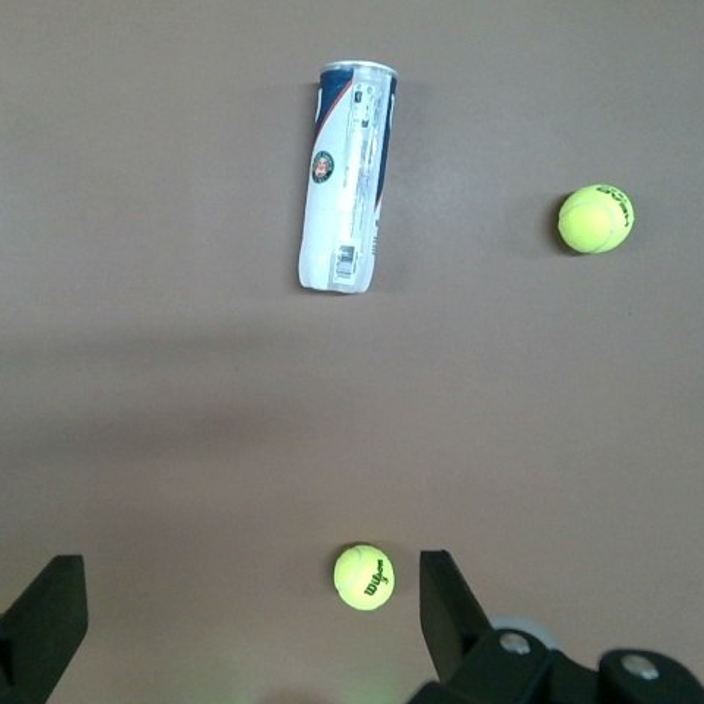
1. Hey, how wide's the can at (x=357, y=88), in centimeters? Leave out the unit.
7.1
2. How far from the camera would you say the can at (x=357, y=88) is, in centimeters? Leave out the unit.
51.8
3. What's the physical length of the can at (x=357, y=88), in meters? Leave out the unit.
0.211
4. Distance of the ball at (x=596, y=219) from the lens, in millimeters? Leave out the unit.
537
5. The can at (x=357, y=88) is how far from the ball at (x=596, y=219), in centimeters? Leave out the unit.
25.8
